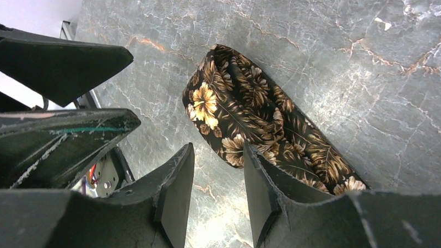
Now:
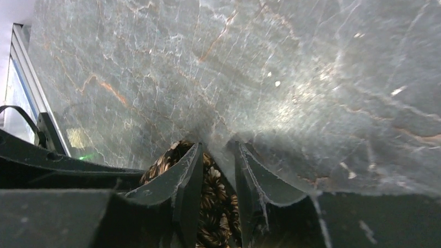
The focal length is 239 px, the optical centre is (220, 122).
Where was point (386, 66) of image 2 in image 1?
out of view
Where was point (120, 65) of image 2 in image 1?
[159, 16]
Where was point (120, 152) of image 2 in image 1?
[157, 98]
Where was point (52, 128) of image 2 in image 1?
[91, 101]
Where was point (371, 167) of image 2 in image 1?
[406, 10]
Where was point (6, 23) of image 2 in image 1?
[56, 21]
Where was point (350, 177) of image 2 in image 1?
[385, 28]
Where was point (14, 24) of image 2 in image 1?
[63, 22]
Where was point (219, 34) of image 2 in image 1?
out of view
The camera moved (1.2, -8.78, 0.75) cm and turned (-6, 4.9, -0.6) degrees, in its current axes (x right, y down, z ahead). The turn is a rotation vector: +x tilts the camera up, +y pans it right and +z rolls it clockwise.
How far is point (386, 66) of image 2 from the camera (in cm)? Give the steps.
In image 1: out of view, so can't triangulate
Depth ~ 10.3 cm
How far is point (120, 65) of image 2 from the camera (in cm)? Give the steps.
In image 1: (159, 16)
Lens distortion: small
Without the rotation = (159, 16) rotated by (6, -4.9, 0.6) degrees = (134, -20)
Disparity in y = -20 - 65 = -85 px
Pixels from centre = -20 - 122 = -142 px
Depth = (focal length * move down - pixels from centre * move ahead) / disparity = (239 * (-8.78) - (-142) * 0.75) / (-85) = (-2098.42 - (-106.5)) / (-85) = -1991.92 / (-85) = 23.4 cm
